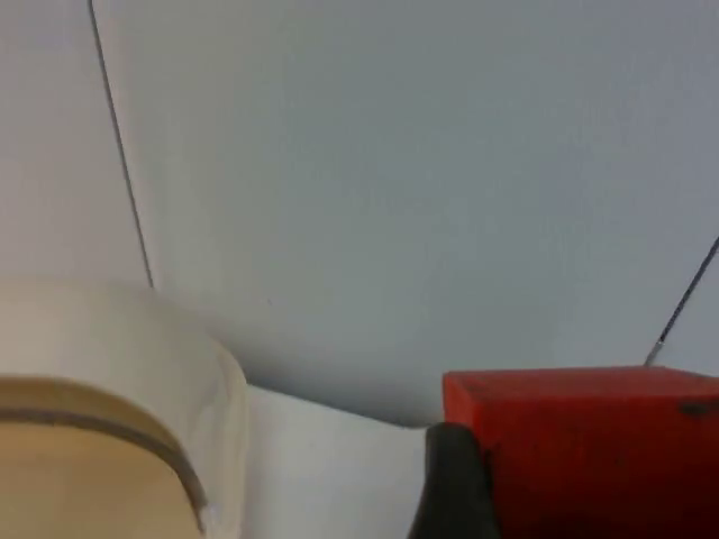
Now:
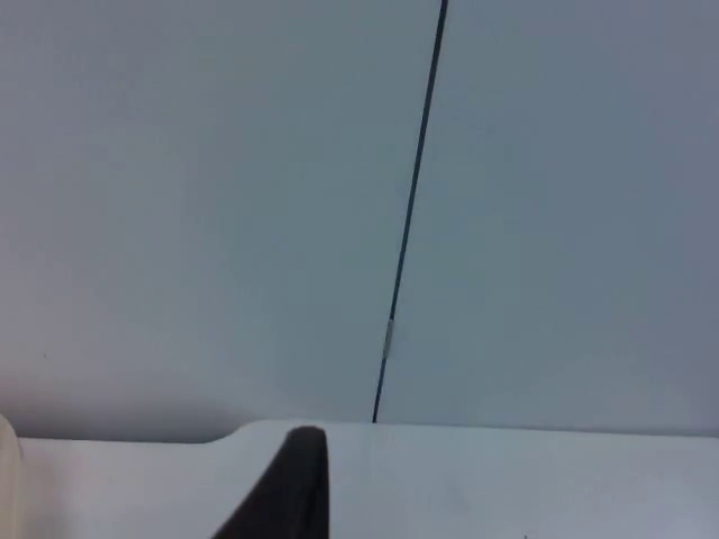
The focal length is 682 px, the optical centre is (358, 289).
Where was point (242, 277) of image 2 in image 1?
[499, 253]
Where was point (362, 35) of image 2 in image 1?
out of view
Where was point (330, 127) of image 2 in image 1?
[677, 89]
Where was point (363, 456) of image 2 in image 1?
hidden
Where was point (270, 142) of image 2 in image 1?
[592, 97]
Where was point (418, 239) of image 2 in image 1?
out of view
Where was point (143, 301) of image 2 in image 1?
[382, 259]
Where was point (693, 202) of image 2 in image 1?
out of view
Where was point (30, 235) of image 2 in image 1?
[289, 168]
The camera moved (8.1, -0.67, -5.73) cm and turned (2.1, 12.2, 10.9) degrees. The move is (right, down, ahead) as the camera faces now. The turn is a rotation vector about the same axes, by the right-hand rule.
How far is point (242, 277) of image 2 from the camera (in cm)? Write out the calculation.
In image 1: (499, 253)
Lens distortion: small
Without the rotation = (499, 253) rotated by (-2.1, -12.2, -10.9) degrees = (346, 267)
Disparity in x = 346 - 242 = 104 px
Pixels from centre = 346 - 358 = -12 px
Depth = (focal length * move right - pixels from centre * move ahead) / disparity = (682 * 8.1 - (-12) * (-5.73)) / 104 = (5524.2 - 68.76) / 104 = 5455.44 / 104 = 52.5 cm
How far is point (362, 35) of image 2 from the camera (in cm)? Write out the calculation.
In image 1: out of view, so can't triangulate
Depth: about 39.4 cm
